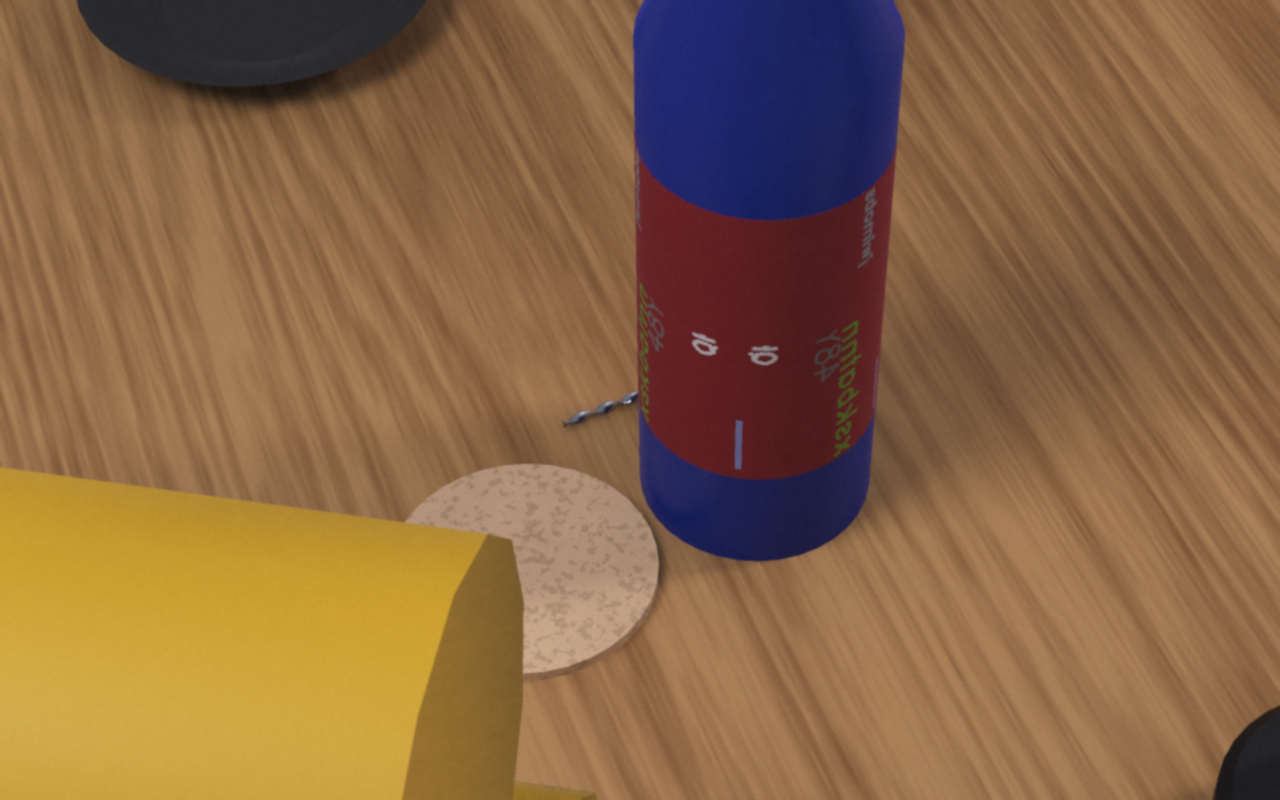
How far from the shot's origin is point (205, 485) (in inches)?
34.83

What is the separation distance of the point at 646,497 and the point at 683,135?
0.566 feet

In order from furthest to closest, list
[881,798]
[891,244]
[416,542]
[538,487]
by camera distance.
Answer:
[891,244] → [538,487] → [881,798] → [416,542]

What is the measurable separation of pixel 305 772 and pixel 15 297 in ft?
1.892

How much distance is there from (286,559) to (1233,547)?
19.74 inches

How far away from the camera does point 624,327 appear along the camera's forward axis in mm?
932

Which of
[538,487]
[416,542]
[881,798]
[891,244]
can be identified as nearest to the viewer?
[416,542]

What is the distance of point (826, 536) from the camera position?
863mm

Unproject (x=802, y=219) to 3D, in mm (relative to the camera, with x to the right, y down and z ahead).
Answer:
(46, -51, 752)

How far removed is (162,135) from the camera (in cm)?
100.3

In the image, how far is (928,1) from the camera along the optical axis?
105.3cm

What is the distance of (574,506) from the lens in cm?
87.2

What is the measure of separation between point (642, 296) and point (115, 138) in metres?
0.283

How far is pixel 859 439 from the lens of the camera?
84.3 cm

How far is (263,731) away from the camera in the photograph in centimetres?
40.4

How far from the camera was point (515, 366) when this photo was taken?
3.019 ft

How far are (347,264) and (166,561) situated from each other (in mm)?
537

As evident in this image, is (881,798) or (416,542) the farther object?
(881,798)

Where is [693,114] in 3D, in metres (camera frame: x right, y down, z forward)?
(0.015, -0.078, 0.731)

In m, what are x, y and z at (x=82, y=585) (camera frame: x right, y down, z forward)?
(-0.088, 0.029, 0.421)

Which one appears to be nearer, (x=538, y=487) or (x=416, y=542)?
(x=416, y=542)

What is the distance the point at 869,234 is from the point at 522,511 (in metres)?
0.165

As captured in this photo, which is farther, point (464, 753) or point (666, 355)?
point (666, 355)
